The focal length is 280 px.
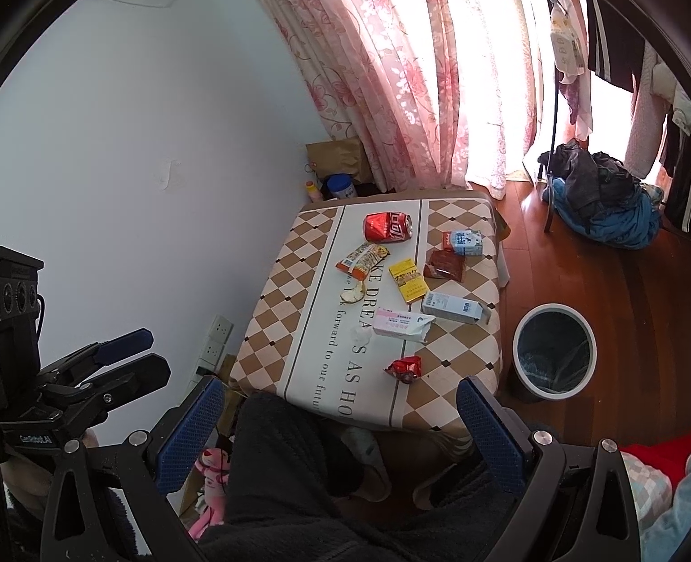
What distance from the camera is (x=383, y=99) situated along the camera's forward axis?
3.009 ft

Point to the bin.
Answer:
[518, 348]

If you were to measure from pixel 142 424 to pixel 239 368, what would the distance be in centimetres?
47.0

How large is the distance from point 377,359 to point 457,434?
0.210 meters

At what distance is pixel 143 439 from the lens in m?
0.060

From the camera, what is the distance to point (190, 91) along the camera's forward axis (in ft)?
2.373

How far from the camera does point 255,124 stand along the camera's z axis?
41.18 inches

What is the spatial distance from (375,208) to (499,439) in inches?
29.10

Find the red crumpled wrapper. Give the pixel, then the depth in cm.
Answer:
(404, 369), 45.3 cm

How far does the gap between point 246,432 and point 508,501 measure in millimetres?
455

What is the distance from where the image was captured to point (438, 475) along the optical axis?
24.41 inches

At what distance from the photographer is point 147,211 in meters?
0.672

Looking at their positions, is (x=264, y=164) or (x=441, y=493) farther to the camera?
(x=264, y=164)

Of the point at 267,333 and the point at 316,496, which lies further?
the point at 267,333

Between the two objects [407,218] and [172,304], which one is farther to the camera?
[172,304]

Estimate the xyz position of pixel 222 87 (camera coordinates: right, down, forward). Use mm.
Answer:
(-495, -803, 844)

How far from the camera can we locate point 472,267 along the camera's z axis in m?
0.550

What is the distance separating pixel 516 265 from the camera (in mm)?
978

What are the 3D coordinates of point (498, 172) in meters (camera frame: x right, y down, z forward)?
(0.724, -0.525, 1.103)
